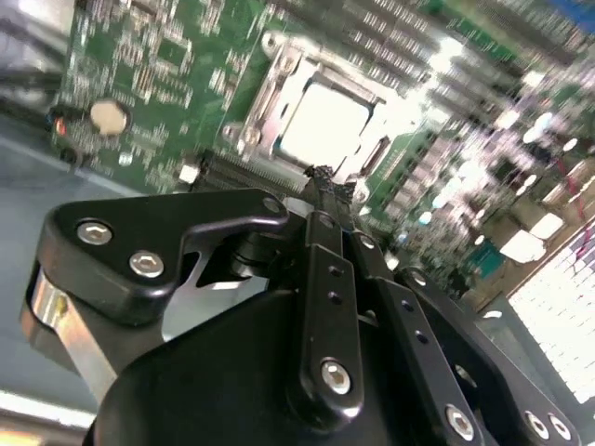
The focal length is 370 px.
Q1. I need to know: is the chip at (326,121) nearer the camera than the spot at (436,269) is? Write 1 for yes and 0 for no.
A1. 1

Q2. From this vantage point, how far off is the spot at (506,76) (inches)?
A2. I'd estimate 7.9 inches.

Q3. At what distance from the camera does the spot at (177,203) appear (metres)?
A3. I'd say 0.094 metres.

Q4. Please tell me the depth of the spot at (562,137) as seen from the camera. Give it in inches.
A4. It's roughly 8.8 inches from the lens.

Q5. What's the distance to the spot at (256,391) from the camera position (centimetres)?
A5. 6.3 centimetres, roughly.

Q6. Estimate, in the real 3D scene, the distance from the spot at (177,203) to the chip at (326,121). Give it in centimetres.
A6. It's about 13.7 centimetres.

